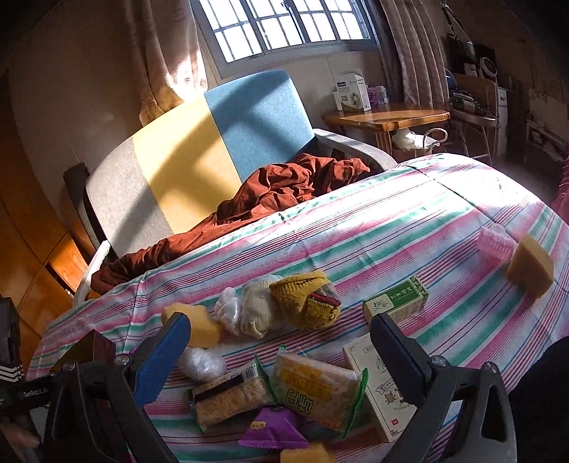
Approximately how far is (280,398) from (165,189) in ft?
3.016

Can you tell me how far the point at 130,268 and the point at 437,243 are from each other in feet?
2.340

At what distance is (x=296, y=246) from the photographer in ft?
1.170

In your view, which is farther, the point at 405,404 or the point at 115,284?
the point at 115,284

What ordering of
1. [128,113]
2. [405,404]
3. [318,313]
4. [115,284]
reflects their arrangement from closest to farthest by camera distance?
[405,404] → [318,313] → [115,284] → [128,113]

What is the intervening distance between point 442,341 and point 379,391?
0.107 metres

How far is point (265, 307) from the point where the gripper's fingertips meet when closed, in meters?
0.113

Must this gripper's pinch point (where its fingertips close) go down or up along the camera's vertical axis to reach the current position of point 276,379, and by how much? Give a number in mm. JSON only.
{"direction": "down", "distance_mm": 90}

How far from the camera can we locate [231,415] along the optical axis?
166mm

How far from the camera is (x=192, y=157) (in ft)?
2.634

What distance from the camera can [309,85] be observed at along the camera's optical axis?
98.6 cm

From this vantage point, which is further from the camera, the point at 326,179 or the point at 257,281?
the point at 326,179

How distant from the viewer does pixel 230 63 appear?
843 mm

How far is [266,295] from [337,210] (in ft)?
0.747

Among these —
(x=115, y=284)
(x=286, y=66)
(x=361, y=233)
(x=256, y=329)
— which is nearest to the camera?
(x=256, y=329)

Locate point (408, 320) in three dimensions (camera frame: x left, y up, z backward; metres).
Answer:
(-0.145, -0.080, -0.206)

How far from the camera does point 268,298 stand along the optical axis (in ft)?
0.802

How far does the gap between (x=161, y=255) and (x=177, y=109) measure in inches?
26.96

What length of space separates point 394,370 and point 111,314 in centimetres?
54.1

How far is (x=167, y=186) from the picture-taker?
830 mm

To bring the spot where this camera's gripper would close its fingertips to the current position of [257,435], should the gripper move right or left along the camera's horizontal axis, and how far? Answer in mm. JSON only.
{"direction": "left", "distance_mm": 20}

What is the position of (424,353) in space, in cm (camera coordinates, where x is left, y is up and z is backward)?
(-5.8, -4.2, -6.6)

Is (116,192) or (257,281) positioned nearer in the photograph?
(257,281)

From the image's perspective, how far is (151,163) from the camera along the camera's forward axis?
0.777 m

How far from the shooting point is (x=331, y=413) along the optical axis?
0.127 meters

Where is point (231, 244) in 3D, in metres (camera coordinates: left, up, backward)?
(0.093, 0.009, -0.417)

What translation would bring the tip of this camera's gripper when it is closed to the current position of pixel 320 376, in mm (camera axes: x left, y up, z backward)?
(-31, -65, -21)
